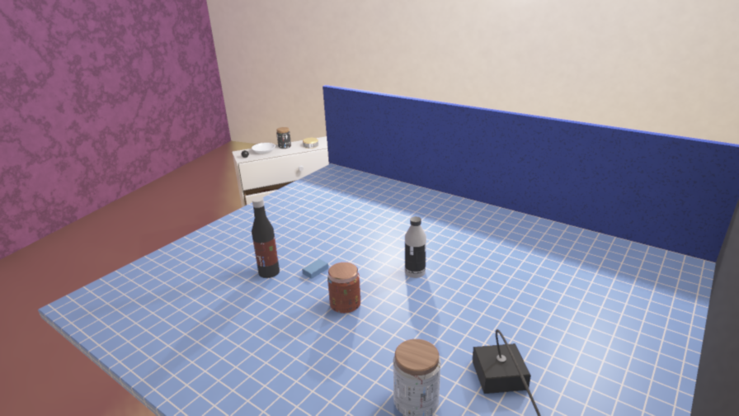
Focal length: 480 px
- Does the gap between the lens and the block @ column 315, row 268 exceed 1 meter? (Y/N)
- Y
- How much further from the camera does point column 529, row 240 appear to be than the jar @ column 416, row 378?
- approx. 0.60 meters
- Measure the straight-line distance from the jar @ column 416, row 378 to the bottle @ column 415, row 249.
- approx. 0.45 meters
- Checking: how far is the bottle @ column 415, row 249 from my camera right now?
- approx. 1.26 meters
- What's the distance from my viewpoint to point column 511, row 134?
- approx. 1.53 meters
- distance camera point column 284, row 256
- approx. 1.43 meters
